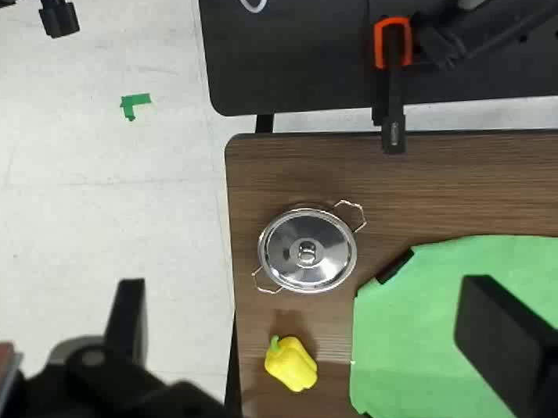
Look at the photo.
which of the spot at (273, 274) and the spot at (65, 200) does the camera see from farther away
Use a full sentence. Between the spot at (273, 274) and the spot at (65, 200), the object deeper in the scene is the spot at (65, 200).
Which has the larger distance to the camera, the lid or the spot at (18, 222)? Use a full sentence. Of the two, the lid and the spot at (18, 222), the farther is the spot at (18, 222).
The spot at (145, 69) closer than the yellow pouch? I'd need a view that shows the yellow pouch, and this one doesn't.
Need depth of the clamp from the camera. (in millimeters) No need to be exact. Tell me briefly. From the lens, the clamp is about 513 millimeters away.
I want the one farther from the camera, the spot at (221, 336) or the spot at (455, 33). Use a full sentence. Depth comparison of the spot at (221, 336) and the spot at (455, 33): the farther is the spot at (221, 336).
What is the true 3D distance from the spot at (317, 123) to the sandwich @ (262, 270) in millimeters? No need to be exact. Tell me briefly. No sandwich in view, so I can't say.
